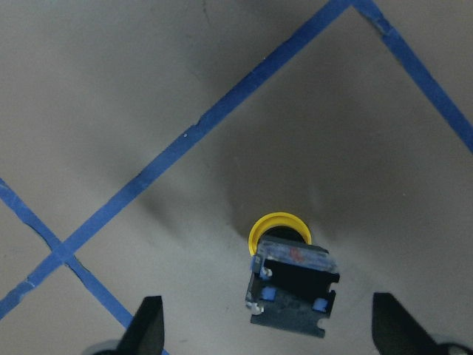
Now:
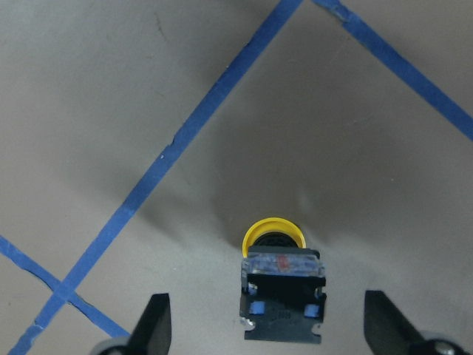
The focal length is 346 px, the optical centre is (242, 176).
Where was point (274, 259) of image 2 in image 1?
[288, 250]
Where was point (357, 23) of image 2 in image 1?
[396, 38]
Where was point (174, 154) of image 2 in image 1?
[197, 135]
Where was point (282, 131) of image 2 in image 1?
[307, 130]
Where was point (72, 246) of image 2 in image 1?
[80, 209]
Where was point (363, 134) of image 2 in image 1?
[383, 146]
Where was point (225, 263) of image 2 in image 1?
[229, 249]
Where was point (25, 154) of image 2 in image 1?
[48, 110]
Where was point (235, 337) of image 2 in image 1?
[226, 323]
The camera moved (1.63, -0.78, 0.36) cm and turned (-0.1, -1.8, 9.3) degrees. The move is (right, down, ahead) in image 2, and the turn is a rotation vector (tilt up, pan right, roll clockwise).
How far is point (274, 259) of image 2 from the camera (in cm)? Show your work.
In image 1: (288, 250)
Lens distortion: small
Without the rotation = (288, 250) rotated by (0.1, 1.8, -9.3) degrees = (310, 240)
Parallax in x = 310 - 274 = 36 px
Pixels from centre = 310 - 242 = 68 px
Depth = (focal length · move right - pixels from centre · move ahead) / parallax = (346 · 1.63 - 68 · 0.36) / 36 = (563.98 - 24.48) / 36 = 539.5 / 36 = 15.0 cm
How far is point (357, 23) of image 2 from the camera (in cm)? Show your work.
In image 1: (396, 38)
Lens distortion: small
Without the rotation = (396, 38) rotated by (0.1, 1.8, -9.3) degrees = (384, 11)
Parallax in x = 384 - 357 = 27 px
Pixels from centre = 384 - 242 = 142 px
Depth = (focal length · move right - pixels from centre · move ahead) / parallax = (346 · 1.63 - 142 · 0.36) / 27 = (563.98 - 51.12) / 27 = 512.86 / 27 = 19.0 cm
